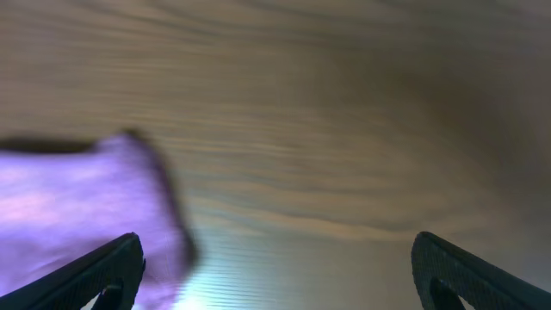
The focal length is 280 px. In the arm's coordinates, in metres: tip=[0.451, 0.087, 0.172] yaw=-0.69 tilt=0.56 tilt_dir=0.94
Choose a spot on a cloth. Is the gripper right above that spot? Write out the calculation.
Cloth: pixel (84, 197)
Where the gripper would land: (280, 214)
Error right in the image ~ -0.200 m
Error up in the image ~ 0.014 m
Image right, in the arm's axes = (cos(yaw), sin(yaw)) = (cos(-0.69), sin(-0.69)) = (0.771, -0.637)
Image up, in the arm's axes = (-sin(yaw), cos(yaw)) = (0.637, 0.771)
Move = error right * image right + error up * image up = -0.200 * (0.771, -0.637) + 0.014 * (0.637, 0.771) = (-0.145, 0.138) m
Target = tip + move = (0.451, 0.087) + (-0.145, 0.138) = (0.306, 0.225) m
Length of the move = sqrt((-0.145)**2 + 0.138**2) = 0.200 m
Lined up (within 0.02 m)? 0.200 >= 0.02, so no
